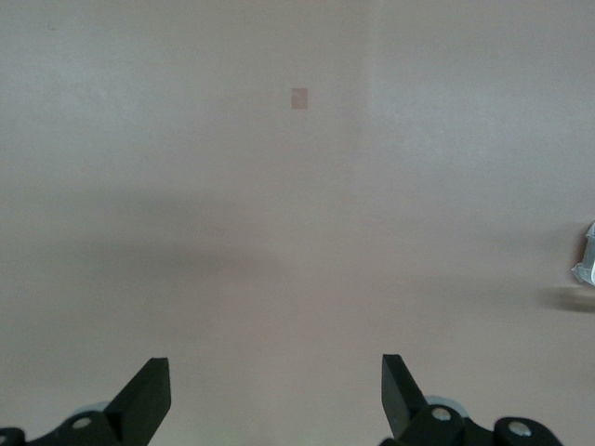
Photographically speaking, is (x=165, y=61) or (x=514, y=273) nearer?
(x=165, y=61)

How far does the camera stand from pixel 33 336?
2.010ft

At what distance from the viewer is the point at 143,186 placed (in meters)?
0.56

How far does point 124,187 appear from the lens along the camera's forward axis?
22.06 inches

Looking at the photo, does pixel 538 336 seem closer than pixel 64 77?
No

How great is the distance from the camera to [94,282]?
0.59m

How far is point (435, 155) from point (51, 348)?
71.4 cm

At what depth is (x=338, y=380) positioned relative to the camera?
2.042ft

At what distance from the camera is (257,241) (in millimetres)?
575

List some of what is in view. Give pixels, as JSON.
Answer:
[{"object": "box", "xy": [587, 265]}]

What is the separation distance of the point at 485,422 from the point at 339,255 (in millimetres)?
408

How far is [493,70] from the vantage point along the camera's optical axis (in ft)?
1.71

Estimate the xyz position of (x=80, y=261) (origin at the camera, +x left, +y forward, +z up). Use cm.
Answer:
(36.0, 58.5, -5.6)

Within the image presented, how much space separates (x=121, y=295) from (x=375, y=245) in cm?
42.6

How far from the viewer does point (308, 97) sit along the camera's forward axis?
1.743 feet

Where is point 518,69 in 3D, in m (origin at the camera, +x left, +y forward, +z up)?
(-0.317, 0.520, 0.230)

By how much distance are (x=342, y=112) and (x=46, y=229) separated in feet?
1.65
